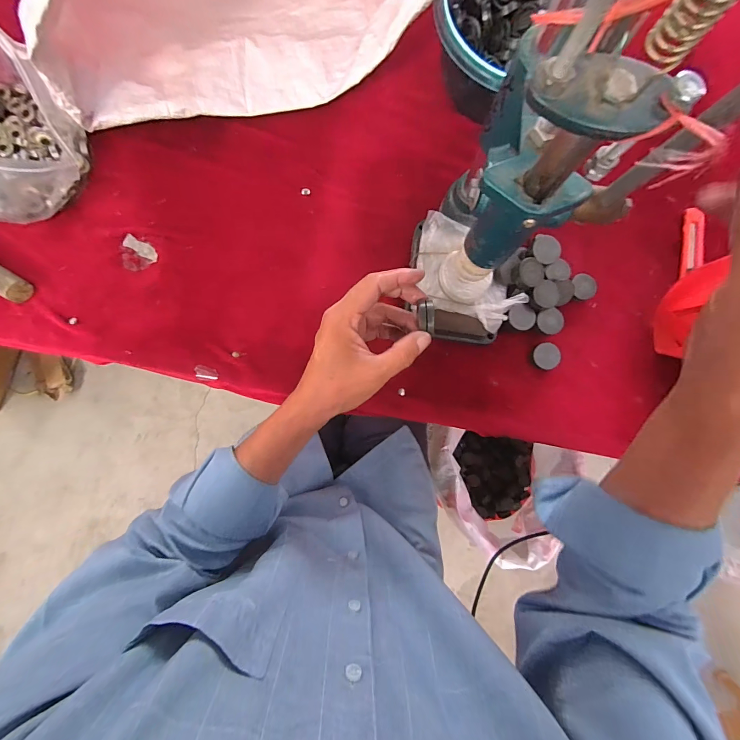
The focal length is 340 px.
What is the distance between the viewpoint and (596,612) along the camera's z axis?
27.7 centimetres

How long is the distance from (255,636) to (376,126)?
1.753 ft

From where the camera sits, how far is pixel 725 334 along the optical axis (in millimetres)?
170

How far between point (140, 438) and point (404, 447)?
0.971m

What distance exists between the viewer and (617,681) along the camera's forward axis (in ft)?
0.765

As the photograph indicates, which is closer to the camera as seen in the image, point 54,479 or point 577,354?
point 577,354

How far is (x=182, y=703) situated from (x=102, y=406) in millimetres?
1204

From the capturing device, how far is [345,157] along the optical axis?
43.4 cm

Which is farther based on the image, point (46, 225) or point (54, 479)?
point (54, 479)

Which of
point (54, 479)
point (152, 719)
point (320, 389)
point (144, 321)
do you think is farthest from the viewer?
point (54, 479)

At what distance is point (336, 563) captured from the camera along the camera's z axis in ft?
1.119

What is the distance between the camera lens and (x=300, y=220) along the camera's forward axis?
1.432 ft

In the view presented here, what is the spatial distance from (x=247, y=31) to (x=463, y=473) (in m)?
0.863

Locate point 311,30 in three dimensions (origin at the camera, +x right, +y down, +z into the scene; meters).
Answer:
(-0.075, -0.440, 0.443)

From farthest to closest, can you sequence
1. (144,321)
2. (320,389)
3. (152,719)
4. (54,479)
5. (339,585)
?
(54,479), (144,321), (339,585), (320,389), (152,719)

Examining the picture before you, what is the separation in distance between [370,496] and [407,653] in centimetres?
25.7

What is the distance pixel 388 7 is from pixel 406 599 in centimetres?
65.7

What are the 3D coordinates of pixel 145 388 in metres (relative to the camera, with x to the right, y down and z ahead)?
(-0.731, 0.060, 1.112)

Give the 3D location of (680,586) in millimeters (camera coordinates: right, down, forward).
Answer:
(225, 157, 248)

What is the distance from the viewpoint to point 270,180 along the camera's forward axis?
437mm

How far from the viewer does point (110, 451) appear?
107.7cm

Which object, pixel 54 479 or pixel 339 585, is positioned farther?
pixel 54 479

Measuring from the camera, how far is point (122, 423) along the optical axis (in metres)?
1.101
